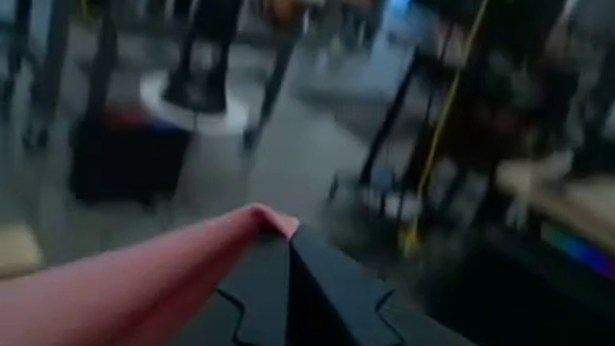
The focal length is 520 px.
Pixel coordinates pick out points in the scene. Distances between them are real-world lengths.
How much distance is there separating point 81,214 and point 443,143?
5.488 ft

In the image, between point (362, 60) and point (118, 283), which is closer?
point (118, 283)

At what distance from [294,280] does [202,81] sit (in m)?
1.68

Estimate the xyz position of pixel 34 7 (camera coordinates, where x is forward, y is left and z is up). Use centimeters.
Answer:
(223.4, 124.7, 75.8)

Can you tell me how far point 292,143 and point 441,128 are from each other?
1008mm

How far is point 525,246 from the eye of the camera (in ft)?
6.19

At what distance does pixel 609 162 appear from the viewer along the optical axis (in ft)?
7.27

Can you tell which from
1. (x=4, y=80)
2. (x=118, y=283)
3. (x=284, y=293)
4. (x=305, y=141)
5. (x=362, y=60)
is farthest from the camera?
(x=362, y=60)

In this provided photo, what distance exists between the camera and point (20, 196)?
73.74 inches

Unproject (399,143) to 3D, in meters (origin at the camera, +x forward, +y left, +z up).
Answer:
(3.198, -0.528, 0.178)

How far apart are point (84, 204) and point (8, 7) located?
1.08m

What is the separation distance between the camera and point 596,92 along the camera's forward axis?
256.9 centimetres

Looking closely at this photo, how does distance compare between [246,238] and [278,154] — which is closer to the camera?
[246,238]

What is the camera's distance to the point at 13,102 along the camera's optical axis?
245.5 centimetres

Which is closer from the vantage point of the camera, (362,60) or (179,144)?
(179,144)

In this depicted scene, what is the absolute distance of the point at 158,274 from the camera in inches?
5.89

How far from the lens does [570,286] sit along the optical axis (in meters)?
1.74

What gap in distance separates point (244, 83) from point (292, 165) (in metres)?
0.57

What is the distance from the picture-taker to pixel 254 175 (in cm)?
270.1

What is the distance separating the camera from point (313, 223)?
2484 mm

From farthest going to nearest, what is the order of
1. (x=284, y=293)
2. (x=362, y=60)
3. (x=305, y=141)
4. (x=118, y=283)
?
(x=362, y=60)
(x=305, y=141)
(x=118, y=283)
(x=284, y=293)

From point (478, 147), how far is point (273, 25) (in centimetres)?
123.0

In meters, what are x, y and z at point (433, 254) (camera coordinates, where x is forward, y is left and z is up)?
(2.586, -0.579, -0.382)
